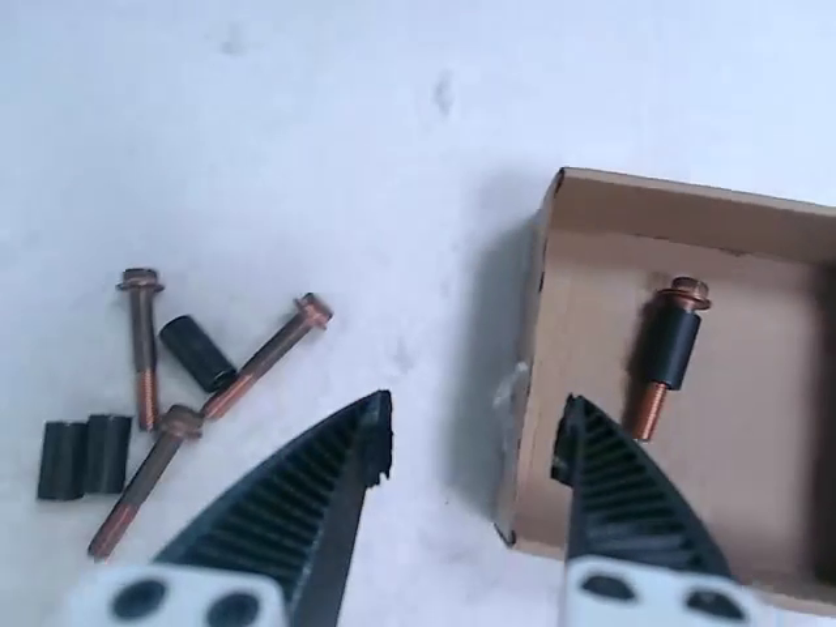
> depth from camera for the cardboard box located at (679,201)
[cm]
Around 23.4 cm.
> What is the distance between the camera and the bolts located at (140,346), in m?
I'd estimate 0.263 m.
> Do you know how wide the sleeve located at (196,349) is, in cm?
Looks like 1.6 cm.
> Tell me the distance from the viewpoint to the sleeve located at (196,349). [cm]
Looks like 25.6 cm.
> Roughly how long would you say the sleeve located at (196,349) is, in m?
Roughly 0.036 m at its longest.
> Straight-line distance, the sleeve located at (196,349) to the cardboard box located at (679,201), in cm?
Approximately 21.0 cm.
